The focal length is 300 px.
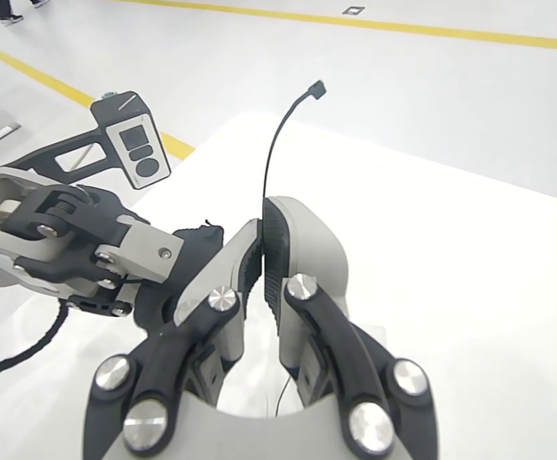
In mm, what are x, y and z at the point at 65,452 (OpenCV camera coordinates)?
(-194, 200, 266)

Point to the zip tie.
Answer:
(317, 90)

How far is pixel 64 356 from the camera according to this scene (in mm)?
316

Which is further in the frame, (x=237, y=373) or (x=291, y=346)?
(x=237, y=373)

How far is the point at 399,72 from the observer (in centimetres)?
165.9

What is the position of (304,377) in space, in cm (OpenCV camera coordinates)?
(0.7, 4.4, 9.0)

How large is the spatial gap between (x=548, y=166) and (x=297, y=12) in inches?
81.56

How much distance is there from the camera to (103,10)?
3217 mm

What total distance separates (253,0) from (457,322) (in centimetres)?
323.7

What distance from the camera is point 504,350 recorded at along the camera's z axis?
0.265 m

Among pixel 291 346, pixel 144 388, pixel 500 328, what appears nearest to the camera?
pixel 144 388

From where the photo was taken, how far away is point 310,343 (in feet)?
0.279

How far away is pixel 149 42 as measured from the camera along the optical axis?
251.5 cm

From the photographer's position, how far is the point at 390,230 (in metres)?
0.345

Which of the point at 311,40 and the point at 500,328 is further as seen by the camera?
the point at 311,40

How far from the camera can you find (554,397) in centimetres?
24.4

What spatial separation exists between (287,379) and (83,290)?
0.196 meters

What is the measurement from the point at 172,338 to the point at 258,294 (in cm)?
25.2
